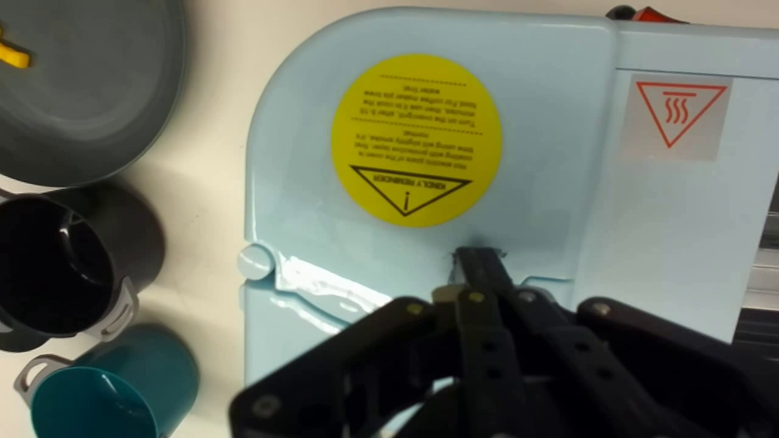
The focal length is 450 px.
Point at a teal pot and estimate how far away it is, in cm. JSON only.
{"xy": [98, 395], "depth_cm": 43.8}
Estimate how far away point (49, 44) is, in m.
0.381
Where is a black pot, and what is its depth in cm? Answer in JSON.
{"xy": [55, 262], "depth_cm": 40.9}
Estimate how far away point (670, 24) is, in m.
0.163
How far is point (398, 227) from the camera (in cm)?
18.0
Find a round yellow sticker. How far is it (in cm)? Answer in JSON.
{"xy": [417, 140], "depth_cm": 17.1}
